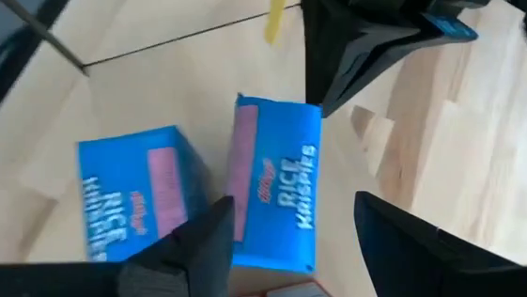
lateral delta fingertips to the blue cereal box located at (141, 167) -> Left by 60 millimeters.
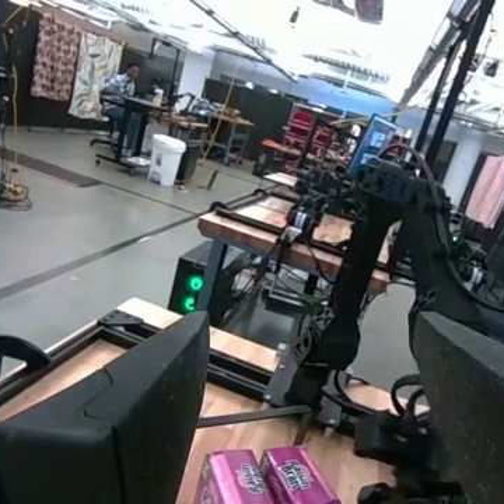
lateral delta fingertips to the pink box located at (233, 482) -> Left by 45 millimeters.
